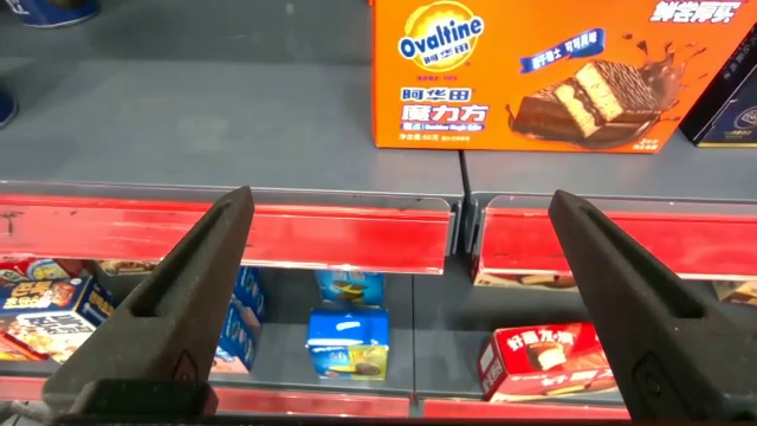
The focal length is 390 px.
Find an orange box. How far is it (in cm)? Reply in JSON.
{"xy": [538, 71], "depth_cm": 20.8}
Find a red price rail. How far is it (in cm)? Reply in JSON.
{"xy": [343, 231], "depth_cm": 23.3}
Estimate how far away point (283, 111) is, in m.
0.28
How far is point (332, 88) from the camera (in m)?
0.29
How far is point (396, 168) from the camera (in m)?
0.24
